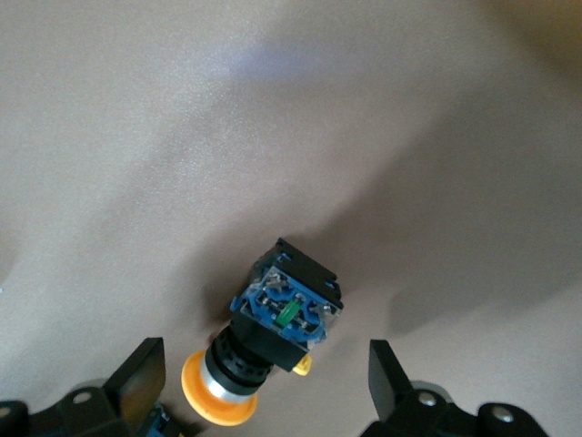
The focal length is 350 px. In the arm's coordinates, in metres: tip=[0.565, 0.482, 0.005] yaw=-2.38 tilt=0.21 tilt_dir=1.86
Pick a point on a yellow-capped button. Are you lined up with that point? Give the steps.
Yellow-capped button: pixel (274, 338)
Spot straight below the gripper: (270, 348)
Error right in the image ≈ 0.006 m
Error up in the image ≈ 0.022 m
Image right, in the arm's axes = (cos(yaw), sin(yaw)) = (cos(-2.38), sin(-2.38)) = (-0.724, -0.690)
Image up, in the arm's axes = (-sin(yaw), cos(yaw)) = (0.690, -0.724)
Move = error right × image right + error up × image up = 0.006 × (-0.724, -0.690) + 0.022 × (0.690, -0.724) = (0.011, -0.020) m
Target = tip + move = (0.565, 0.482) + (0.011, -0.020) = (0.576, 0.462) m
Distance to move = √(0.011² + (-0.020)²) = 0.023 m
Lined up (within 0.02 m)? 0.023 ≥ 0.02, so no
